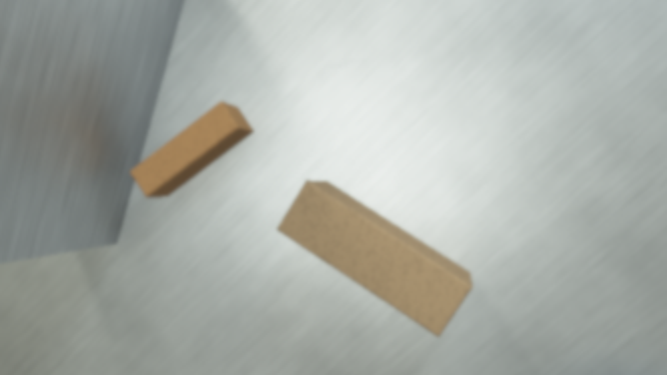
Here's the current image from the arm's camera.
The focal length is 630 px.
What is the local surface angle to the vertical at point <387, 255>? About 90 degrees
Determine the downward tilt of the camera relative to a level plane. About 79 degrees
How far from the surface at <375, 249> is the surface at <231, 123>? About 9.3 cm
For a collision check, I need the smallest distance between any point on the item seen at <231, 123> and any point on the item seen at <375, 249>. About 4.5 cm
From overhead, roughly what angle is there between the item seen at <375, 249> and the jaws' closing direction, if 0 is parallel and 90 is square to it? About 32 degrees
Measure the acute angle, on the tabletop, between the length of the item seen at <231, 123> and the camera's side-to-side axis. About 34 degrees
